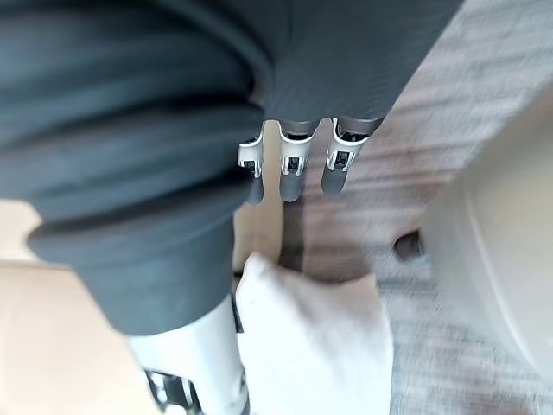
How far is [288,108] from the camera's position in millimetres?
75

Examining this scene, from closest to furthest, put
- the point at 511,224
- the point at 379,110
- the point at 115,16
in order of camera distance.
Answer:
the point at 115,16 → the point at 379,110 → the point at 511,224

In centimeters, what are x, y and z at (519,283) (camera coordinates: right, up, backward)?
(15.2, -3.9, -15.7)

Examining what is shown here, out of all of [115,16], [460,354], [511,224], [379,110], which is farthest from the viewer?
[460,354]

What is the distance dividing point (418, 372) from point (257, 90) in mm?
598

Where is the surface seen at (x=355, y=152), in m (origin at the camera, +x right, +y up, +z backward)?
(0.047, 0.036, -0.142)

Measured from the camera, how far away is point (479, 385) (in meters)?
0.45

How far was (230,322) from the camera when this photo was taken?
0.225ft

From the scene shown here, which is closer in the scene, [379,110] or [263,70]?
[263,70]

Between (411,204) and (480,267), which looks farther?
(411,204)

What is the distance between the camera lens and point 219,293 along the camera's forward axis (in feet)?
0.21

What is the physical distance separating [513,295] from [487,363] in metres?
0.42

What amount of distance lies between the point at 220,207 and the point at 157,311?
26 millimetres

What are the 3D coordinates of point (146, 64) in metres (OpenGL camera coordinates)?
(-0.019, 0.024, -0.040)

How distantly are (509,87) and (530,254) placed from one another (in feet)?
1.86

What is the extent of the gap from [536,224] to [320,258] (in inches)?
18.37

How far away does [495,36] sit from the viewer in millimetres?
540

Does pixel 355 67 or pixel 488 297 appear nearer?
pixel 355 67

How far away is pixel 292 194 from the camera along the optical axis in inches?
6.93

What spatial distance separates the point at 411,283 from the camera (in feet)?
1.70

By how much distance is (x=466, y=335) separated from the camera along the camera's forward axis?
0.47 meters

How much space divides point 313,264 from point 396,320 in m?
0.20

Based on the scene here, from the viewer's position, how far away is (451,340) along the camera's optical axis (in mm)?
474
